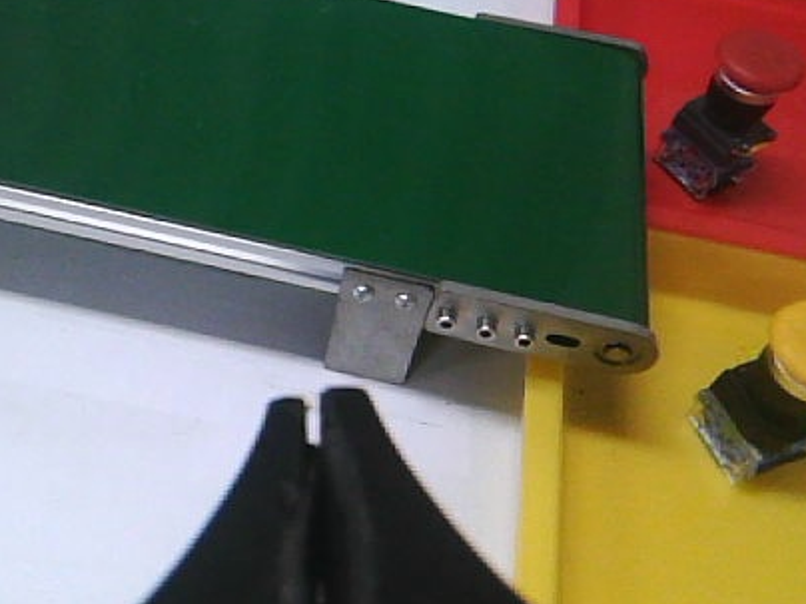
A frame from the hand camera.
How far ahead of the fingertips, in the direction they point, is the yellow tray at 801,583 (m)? 0.185 m
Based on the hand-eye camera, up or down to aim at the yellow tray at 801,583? Down
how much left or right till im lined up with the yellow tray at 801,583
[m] Right: 0.176 m
